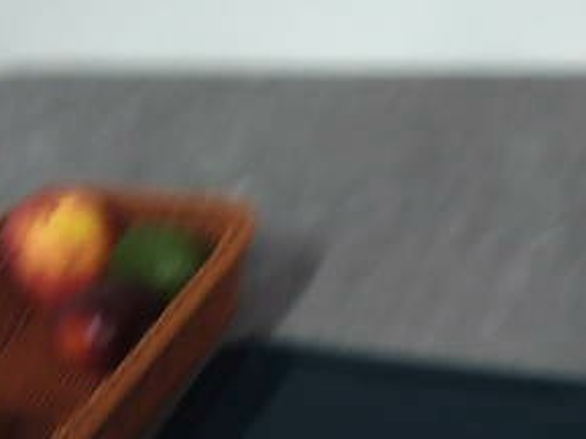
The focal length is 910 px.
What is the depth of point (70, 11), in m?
0.89
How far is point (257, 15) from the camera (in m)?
0.82
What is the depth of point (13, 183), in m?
0.79
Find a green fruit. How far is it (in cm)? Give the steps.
Location: (159, 257)
Endpoints: (116, 245), (196, 270)
Span in the image = √((196 - 116)² + (270 - 245)²) = 84 px
Real span ≈ 5.4 cm
Depth = focal length × real span / span in the image = 910 × 5.4 / 84 = 58.5 cm
